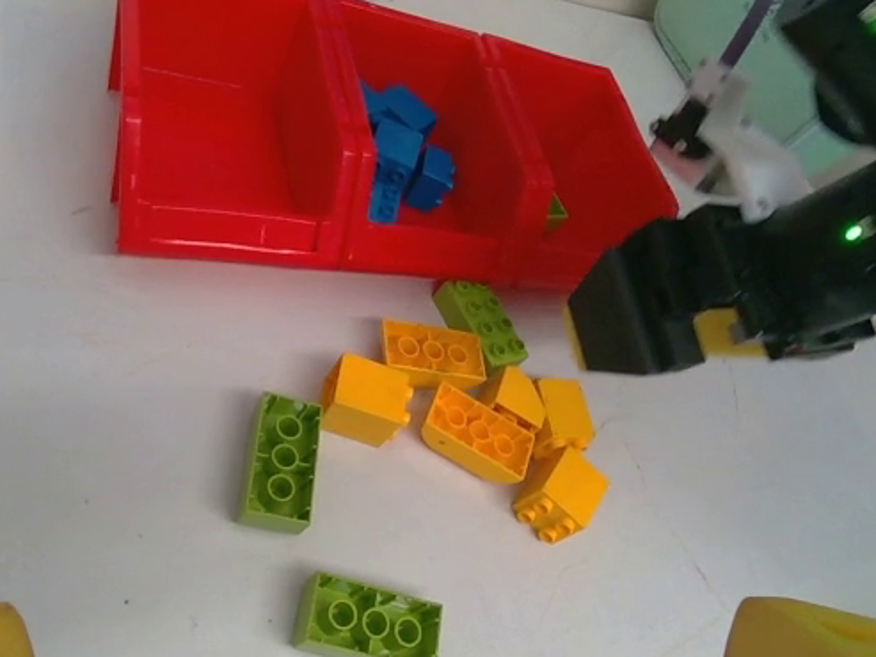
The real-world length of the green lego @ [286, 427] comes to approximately 66 mm.
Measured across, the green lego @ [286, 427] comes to 33 mm.
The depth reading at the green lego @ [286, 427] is 348 mm.
